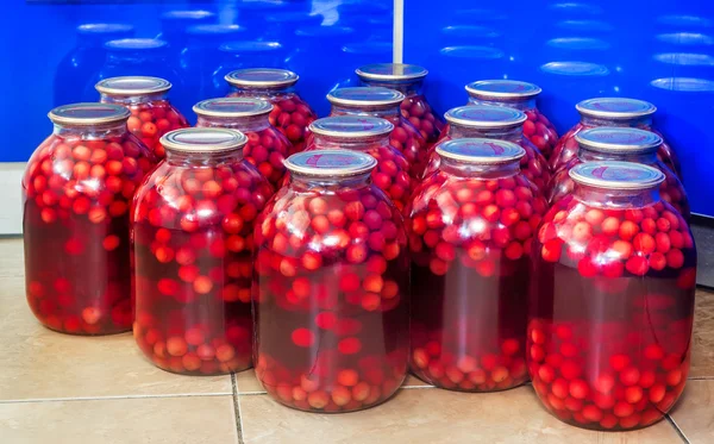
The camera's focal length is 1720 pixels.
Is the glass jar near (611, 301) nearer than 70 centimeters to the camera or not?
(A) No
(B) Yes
(A)
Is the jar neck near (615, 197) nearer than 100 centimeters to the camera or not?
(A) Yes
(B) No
(B)
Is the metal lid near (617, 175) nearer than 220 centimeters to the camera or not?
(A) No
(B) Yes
(B)
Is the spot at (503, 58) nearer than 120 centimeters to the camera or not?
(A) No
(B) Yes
(A)
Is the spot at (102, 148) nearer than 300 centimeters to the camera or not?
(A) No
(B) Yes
(B)
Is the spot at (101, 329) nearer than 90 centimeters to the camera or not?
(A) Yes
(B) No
(B)
